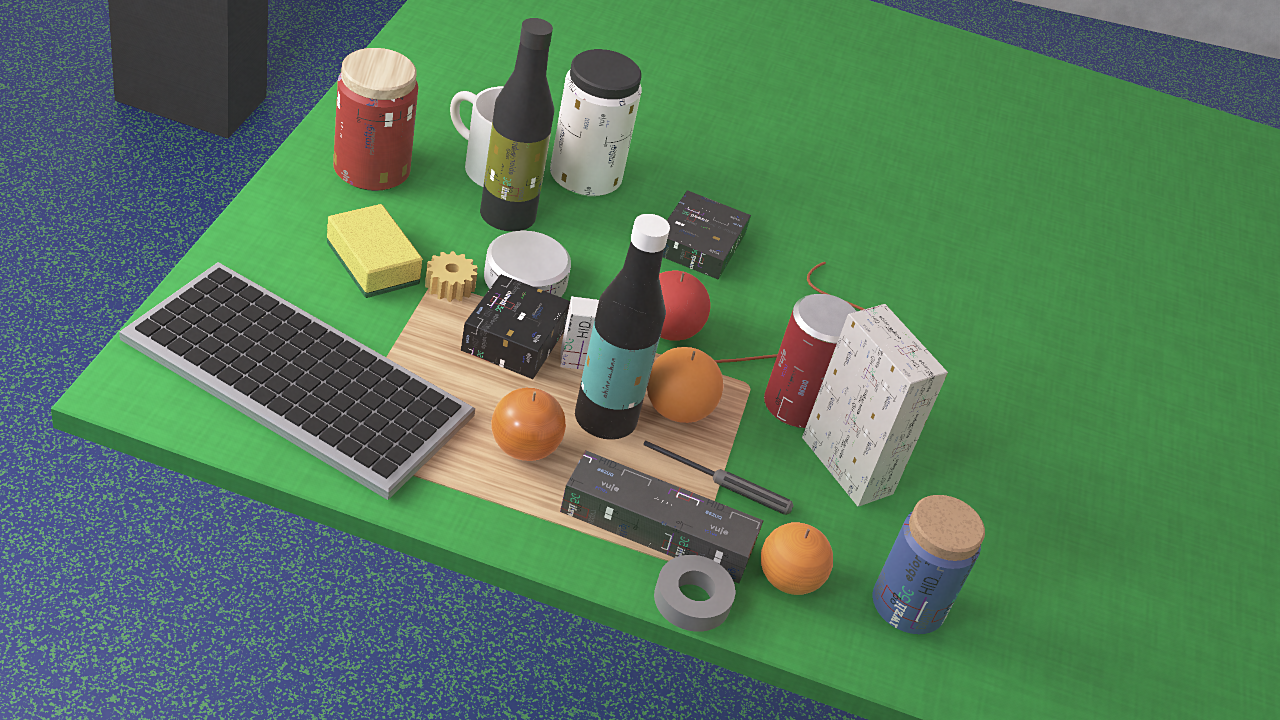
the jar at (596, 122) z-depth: 1.59 meters.
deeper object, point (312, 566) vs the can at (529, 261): Point (312, 566).
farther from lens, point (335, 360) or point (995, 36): Point (995, 36).
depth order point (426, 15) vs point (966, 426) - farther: Point (426, 15).
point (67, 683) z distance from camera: 2.01 meters.
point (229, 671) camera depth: 2.07 meters.
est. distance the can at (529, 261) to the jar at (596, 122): 0.18 meters.
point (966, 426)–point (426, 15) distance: 0.84 meters.
